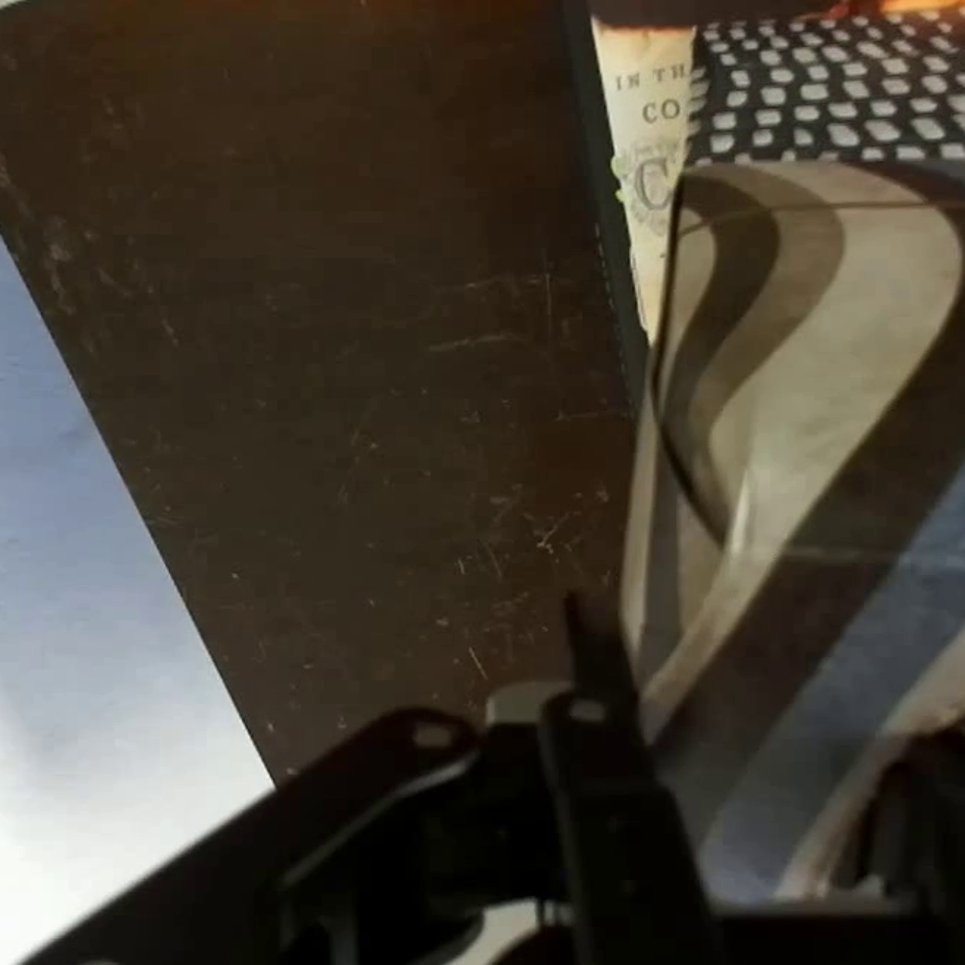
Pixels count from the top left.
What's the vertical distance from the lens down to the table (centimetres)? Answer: 41.5
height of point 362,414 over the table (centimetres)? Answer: 0.0
